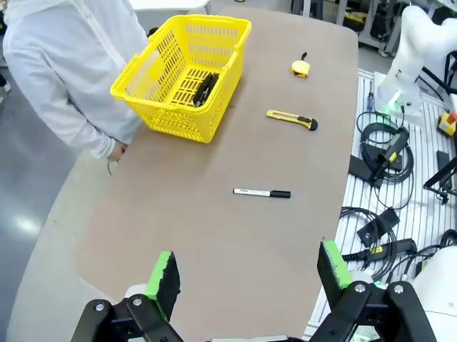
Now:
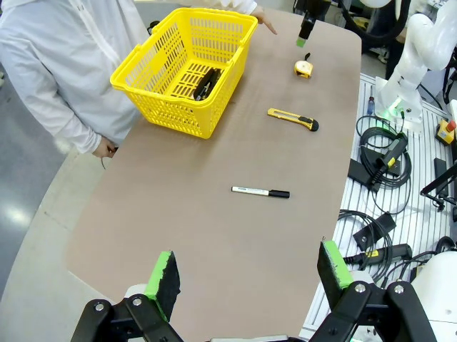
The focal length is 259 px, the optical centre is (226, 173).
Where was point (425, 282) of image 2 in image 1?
[430, 276]
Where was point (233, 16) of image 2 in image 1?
[228, 21]
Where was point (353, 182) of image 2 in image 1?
[356, 179]
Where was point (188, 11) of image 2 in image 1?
[184, 19]
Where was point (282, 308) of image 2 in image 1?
[286, 305]
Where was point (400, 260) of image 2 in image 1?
[405, 255]
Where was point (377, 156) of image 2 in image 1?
[378, 152]
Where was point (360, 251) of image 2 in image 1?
[365, 247]
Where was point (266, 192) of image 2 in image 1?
[268, 193]
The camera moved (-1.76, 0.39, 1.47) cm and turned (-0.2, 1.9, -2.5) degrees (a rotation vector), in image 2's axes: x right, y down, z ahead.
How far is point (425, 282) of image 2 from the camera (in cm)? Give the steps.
In image 1: (430, 276)
Lens distortion: too large to triangulate
Estimated depth ≈ 34.4 cm
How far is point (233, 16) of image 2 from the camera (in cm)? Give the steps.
In image 1: (228, 21)
Lens distortion: too large to triangulate
Estimated depth ≈ 61.5 cm
